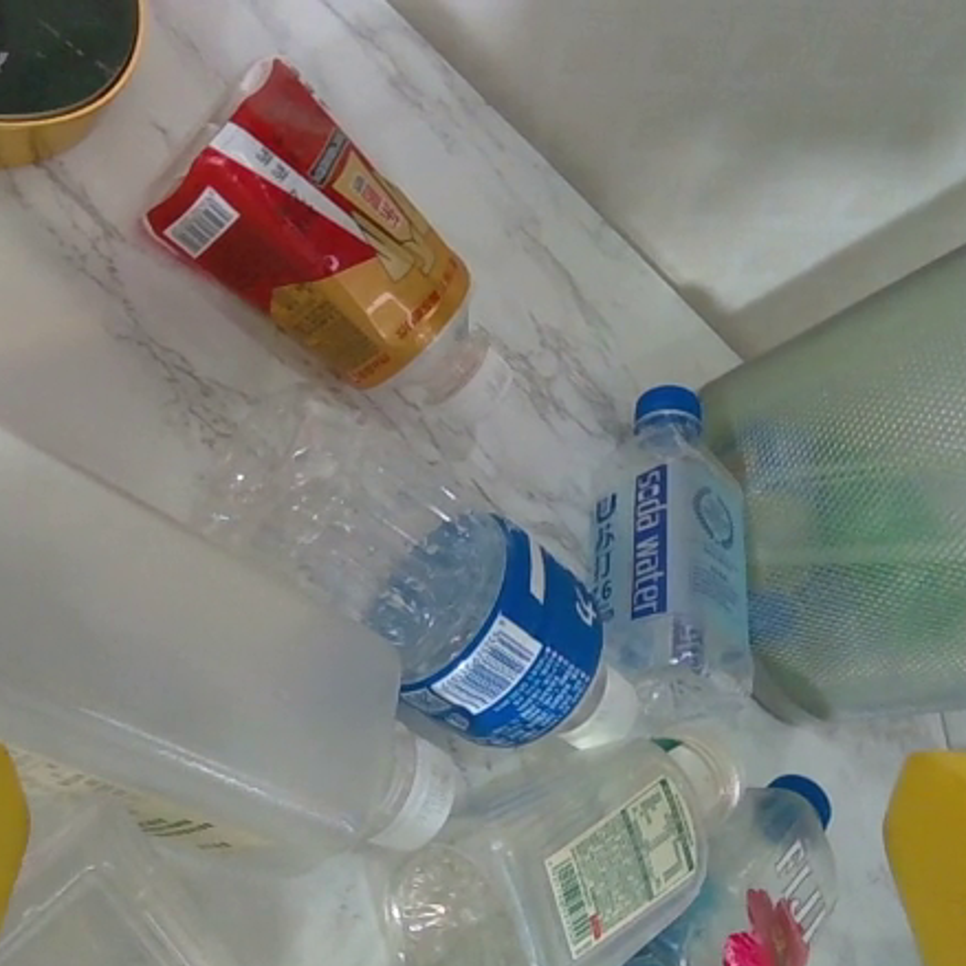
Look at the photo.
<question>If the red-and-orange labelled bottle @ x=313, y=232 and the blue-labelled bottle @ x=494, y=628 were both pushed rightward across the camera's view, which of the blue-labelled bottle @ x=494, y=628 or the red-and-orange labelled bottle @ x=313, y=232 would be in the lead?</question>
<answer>the blue-labelled bottle</answer>
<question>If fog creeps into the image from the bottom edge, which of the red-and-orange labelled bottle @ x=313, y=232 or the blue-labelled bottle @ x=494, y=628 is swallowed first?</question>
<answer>the blue-labelled bottle</answer>
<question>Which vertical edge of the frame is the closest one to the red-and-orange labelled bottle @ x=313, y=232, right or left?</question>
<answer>left</answer>
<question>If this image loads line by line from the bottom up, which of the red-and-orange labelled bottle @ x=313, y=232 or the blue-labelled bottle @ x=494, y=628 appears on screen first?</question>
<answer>the blue-labelled bottle</answer>
